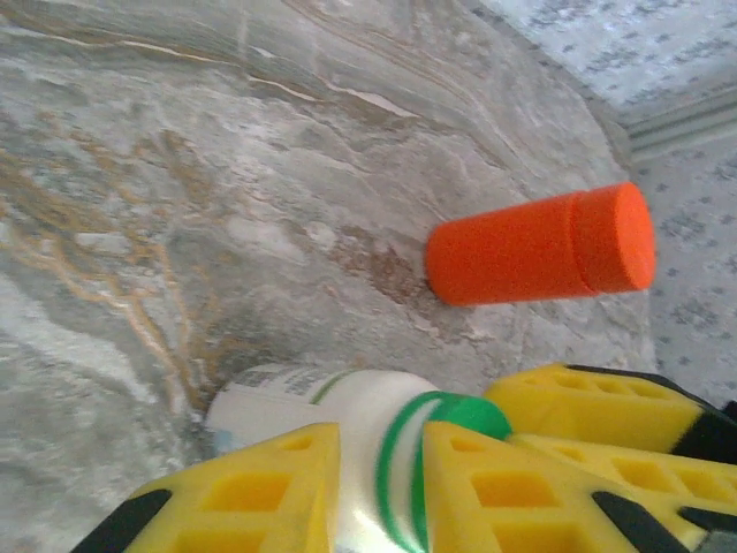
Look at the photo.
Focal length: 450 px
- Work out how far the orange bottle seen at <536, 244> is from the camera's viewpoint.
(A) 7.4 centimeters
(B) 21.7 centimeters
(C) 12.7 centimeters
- B
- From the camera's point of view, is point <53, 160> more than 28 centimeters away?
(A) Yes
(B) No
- B
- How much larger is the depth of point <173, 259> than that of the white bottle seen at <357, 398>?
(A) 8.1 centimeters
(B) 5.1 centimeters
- B
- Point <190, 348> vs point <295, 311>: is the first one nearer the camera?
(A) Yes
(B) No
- A
